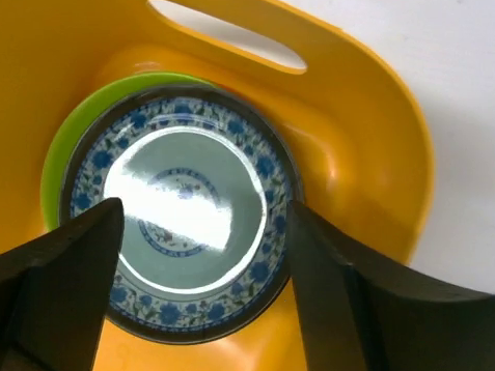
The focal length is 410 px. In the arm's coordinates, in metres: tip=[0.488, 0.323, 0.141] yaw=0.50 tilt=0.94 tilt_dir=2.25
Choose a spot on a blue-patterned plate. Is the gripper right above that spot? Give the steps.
Blue-patterned plate: at (201, 173)
Going straight down, the gripper lands at: (246, 195)
Gap right in the picture ≈ -0.027 m
Gap up in the picture ≈ 0.013 m
Picture right, in the arm's axes = (cos(yaw), sin(yaw)) = (cos(0.50), sin(0.50)) = (0.878, 0.479)
Picture up, in the arm's axes = (-sin(yaw), cos(yaw)) = (-0.479, 0.878)
Move = gap right × picture right + gap up × picture up = -0.027 × (0.878, 0.479) + 0.013 × (-0.479, 0.878) = (-0.030, -0.002) m
Target = tip + move = (0.488, 0.323) + (-0.030, -0.002) = (0.458, 0.321) m
Length of the move = √((-0.030)² + (-0.002)²) = 0.030 m
Lined up (within 0.02 m)? 0.030 ≥ 0.02, so no
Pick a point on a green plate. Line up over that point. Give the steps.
Green plate: at (81, 117)
Going straight down, the gripper lands at: (246, 195)
Gap right in the picture ≈ -0.098 m
Gap up in the picture ≈ 0.047 m
Picture right, in the arm's axes = (cos(yaw), sin(yaw)) = (cos(0.50), sin(0.50)) = (0.878, 0.479)
Picture up, in the arm's axes = (-sin(yaw), cos(yaw)) = (-0.479, 0.878)
Move = gap right × picture right + gap up × picture up = -0.098 × (0.878, 0.479) + 0.047 × (-0.479, 0.878) = (-0.109, -0.006) m
Target = tip + move = (0.488, 0.323) + (-0.109, -0.006) = (0.379, 0.317) m
Length of the move = √((-0.109)² + (-0.006)²) = 0.109 m
Lined up already (within 0.02 m)? 0.109 ≥ 0.02, so no
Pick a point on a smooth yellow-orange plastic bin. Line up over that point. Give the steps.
Smooth yellow-orange plastic bin: at (56, 23)
Going straight down, the gripper lands at: (246, 195)
Gap right in the picture ≈ -0.091 m
Gap up in the picture ≈ 0.091 m
Picture right, in the arm's axes = (cos(yaw), sin(yaw)) = (cos(0.50), sin(0.50)) = (0.878, 0.479)
Picture up, in the arm's axes = (-sin(yaw), cos(yaw)) = (-0.479, 0.878)
Move = gap right × picture right + gap up × picture up = -0.091 × (0.878, 0.479) + 0.091 × (-0.479, 0.878) = (-0.123, 0.036) m
Target = tip + move = (0.488, 0.323) + (-0.123, 0.036) = (0.365, 0.359) m
Length of the move = √((-0.123)² + 0.036²) = 0.128 m
Lined up already (within 0.02 m)? 0.128 ≥ 0.02, so no
